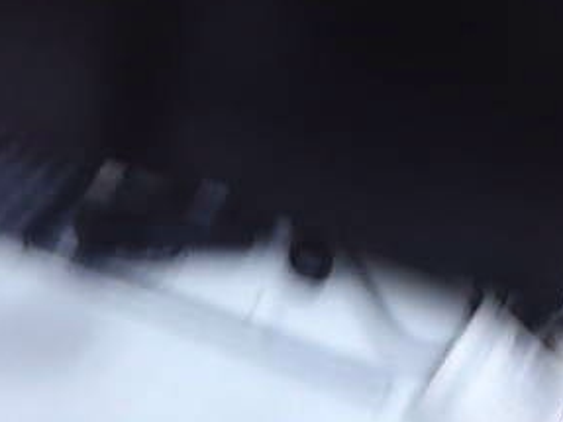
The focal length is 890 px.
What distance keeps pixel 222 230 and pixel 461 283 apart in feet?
0.745

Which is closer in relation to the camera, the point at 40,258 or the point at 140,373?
the point at 140,373

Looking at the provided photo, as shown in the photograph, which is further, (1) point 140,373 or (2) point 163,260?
(2) point 163,260

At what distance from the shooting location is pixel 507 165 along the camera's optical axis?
0.576 meters

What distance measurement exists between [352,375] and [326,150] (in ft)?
0.602

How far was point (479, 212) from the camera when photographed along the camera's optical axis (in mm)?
602

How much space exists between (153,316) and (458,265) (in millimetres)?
243

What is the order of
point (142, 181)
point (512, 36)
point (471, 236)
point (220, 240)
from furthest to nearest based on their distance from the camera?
point (220, 240), point (142, 181), point (471, 236), point (512, 36)

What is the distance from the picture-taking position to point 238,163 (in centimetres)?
65.4

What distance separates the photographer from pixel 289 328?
2.370 feet

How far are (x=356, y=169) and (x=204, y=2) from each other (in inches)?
6.01

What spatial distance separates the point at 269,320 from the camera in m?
0.725

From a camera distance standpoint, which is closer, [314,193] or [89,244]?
[314,193]

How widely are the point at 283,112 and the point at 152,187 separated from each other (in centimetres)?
13.7

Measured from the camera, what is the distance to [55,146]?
711 millimetres

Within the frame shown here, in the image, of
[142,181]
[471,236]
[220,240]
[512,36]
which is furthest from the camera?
[220,240]

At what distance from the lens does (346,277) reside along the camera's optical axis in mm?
788

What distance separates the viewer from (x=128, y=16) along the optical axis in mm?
625

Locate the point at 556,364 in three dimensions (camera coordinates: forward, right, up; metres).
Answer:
(0.758, 0.235, -0.131)

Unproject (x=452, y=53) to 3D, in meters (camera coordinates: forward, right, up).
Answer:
(0.551, 0.106, 0.098)

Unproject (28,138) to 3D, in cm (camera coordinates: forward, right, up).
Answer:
(71.6, -20.0, 5.8)

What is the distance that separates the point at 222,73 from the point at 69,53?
122 millimetres

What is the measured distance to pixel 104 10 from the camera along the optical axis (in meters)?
0.629
